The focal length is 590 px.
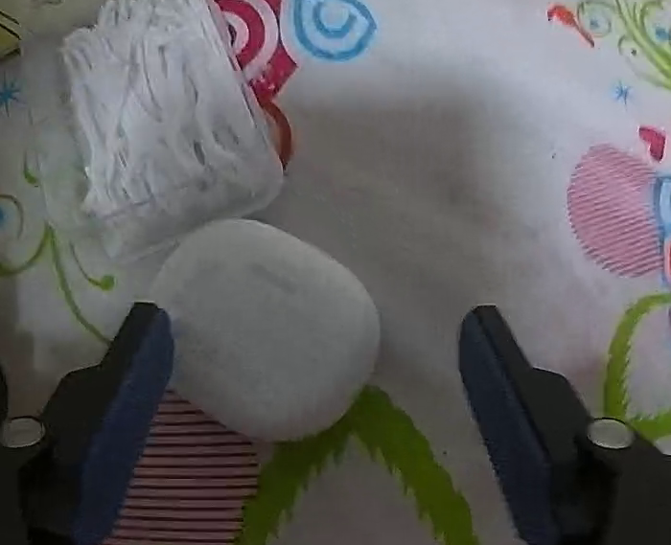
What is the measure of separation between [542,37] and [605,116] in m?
0.03

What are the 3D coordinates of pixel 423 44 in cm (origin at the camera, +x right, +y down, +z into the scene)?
(2.6, -6.5, 16.1)

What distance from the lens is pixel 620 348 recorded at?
0.14m

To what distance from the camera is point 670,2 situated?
15.9cm

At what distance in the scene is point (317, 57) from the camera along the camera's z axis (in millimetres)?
162

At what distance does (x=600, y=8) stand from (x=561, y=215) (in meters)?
0.07

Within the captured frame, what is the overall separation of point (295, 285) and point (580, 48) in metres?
0.11

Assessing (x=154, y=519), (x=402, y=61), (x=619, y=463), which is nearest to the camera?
(x=619, y=463)

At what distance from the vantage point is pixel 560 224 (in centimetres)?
14.6

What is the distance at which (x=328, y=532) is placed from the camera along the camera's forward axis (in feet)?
0.44

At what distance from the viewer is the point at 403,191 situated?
0.15 metres

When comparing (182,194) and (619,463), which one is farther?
(182,194)

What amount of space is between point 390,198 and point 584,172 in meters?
0.05

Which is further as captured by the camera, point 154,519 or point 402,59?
point 402,59

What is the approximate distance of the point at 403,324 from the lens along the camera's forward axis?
0.470 feet

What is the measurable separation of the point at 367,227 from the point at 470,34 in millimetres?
67

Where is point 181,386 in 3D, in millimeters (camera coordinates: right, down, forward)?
(-33, 25, 124)

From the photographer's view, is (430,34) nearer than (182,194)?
No

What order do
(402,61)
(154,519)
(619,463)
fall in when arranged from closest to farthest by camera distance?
(619,463), (154,519), (402,61)

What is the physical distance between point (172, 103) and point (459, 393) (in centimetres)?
10.3

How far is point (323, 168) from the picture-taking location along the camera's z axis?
0.505ft

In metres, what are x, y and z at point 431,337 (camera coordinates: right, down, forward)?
(0.023, 0.016, 0.142)

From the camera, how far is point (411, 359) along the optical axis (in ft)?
0.46
